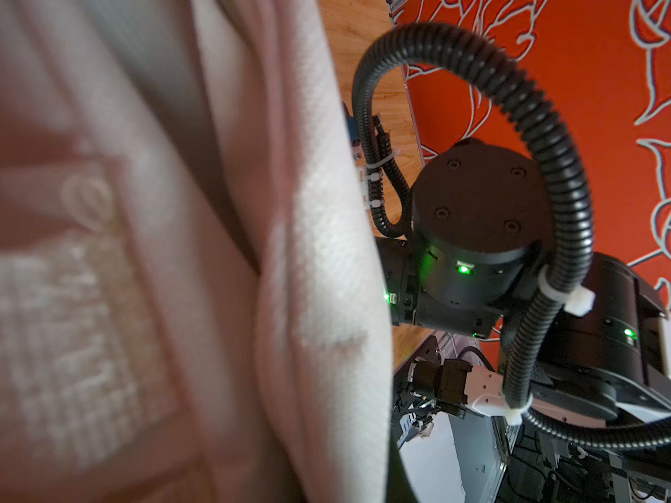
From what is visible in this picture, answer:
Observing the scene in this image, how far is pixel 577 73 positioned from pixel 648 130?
0.500 ft

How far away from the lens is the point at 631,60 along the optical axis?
0.429 metres

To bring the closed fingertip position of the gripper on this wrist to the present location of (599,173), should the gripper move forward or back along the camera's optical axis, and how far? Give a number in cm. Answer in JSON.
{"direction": "forward", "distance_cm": 40.6}

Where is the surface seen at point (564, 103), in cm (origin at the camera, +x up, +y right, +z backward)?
(27.3, 44.9, -50.9)

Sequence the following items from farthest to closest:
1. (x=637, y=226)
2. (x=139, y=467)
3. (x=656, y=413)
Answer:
(x=637, y=226) → (x=656, y=413) → (x=139, y=467)

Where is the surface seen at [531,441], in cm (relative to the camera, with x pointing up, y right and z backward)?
(-4.3, 4.7, -6.5)

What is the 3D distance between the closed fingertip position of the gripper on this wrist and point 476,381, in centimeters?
49.6

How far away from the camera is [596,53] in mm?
457

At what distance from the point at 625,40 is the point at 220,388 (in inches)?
28.70

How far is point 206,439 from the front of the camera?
79 mm

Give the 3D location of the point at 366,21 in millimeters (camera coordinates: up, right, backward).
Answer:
(444, 65, -565)

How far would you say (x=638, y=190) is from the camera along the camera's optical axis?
1.544 ft

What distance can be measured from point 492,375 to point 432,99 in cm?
60.3

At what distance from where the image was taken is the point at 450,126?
0.676 meters

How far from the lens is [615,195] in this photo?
0.496m

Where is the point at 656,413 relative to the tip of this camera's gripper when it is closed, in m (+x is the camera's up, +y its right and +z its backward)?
(-0.041, 0.179, -0.055)

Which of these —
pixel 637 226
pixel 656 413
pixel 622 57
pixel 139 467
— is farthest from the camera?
pixel 637 226

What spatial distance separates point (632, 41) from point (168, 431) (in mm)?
745

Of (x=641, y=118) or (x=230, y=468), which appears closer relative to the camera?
(x=230, y=468)

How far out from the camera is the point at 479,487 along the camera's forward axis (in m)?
0.753

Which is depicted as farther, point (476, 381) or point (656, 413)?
point (476, 381)

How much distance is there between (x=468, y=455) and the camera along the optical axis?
0.726 meters

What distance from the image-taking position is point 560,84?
19.89 inches

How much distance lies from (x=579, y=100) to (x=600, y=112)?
4.1 cm

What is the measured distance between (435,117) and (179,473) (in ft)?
2.572

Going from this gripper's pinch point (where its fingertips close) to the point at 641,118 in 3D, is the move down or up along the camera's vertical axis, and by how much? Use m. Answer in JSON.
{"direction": "up", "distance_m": 0.265}

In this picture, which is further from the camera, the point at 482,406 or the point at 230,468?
the point at 482,406
